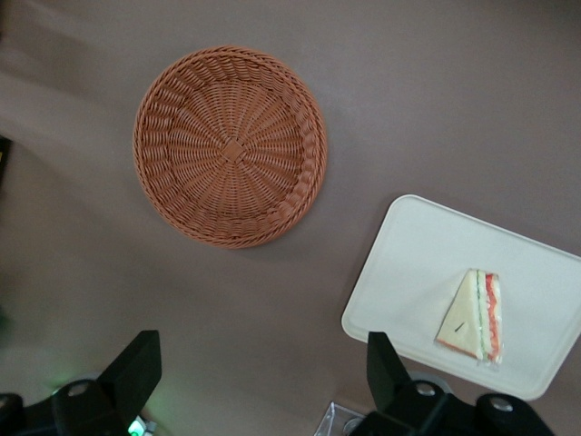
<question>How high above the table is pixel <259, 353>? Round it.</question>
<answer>0.00 m.</answer>
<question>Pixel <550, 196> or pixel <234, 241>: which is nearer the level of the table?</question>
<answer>Pixel <550, 196>.</answer>
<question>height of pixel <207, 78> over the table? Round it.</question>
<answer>0.02 m.</answer>
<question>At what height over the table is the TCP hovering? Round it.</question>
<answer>0.43 m.</answer>
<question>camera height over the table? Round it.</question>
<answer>0.58 m.</answer>
